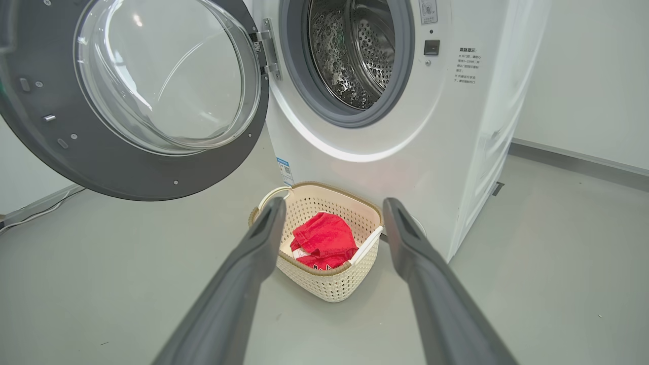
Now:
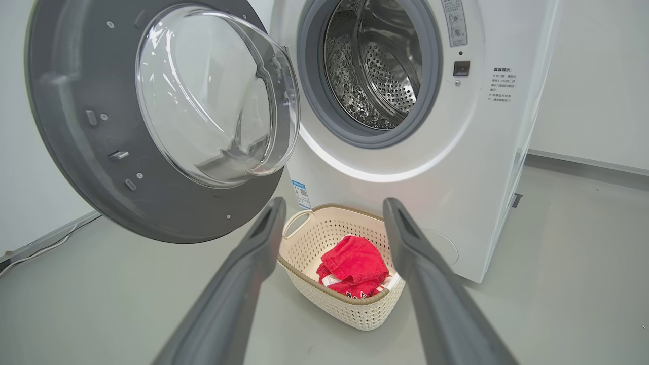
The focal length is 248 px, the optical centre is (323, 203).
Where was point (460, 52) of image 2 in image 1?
[431, 31]
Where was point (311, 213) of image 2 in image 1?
[290, 189]
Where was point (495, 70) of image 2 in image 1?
[461, 50]
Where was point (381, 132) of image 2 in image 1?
[360, 111]
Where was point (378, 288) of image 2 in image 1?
[344, 262]
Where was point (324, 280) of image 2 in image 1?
[295, 253]
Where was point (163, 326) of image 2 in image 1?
[144, 290]
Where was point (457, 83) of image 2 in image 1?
[427, 63]
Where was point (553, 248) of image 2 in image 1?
[526, 236]
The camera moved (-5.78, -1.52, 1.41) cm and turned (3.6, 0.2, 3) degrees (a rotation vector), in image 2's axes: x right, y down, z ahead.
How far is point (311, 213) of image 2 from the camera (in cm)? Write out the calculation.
In image 1: (290, 189)
Lens distortion: small
Corrected for the turn = (290, 189) rotated by (-3.6, -0.2, -3) degrees = (289, 206)
Disparity in x = 289 − 311 = -22 px
Pixels from centre = 289 − 323 = -34 px
Depth = (focal length × move right − pixels from centre × move ahead) ÷ disparity = (248 × (-5.78) − (-34) × 1.41) ÷ (-22) = (-1433.44 − (-47.94)) ÷ (-22) = -1385.5 ÷ (-22) = 63.0 cm
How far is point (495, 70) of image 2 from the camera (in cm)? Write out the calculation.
In image 1: (461, 50)
Lens distortion: small
Corrected for the turn = (461, 50) rotated by (-3.6, -0.2, -3) degrees = (447, 64)
Disparity in x = 447 − 495 = -48 px
Pixels from centre = 447 − 323 = 124 px
Depth = (focal length × move right − pixels from centre × move ahead) ÷ disparity = (248 × (-5.78) − 124 × 1.41) ÷ (-48) = (-1433.44 − 174.84) ÷ (-48) = -1608.28 ÷ (-48) = 33.5 cm
